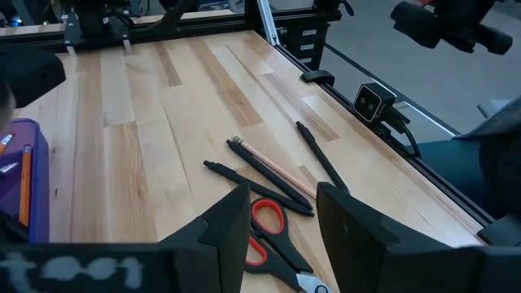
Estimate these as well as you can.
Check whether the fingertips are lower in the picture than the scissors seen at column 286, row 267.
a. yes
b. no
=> b.
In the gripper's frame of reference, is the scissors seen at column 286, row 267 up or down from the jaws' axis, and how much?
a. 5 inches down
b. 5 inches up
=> a.
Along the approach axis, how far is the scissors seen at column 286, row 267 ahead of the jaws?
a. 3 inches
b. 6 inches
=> a.
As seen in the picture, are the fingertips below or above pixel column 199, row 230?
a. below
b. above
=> b.
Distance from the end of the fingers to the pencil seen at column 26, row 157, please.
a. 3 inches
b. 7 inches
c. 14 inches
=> c.
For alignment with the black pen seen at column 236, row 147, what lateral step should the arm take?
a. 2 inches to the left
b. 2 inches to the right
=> a.
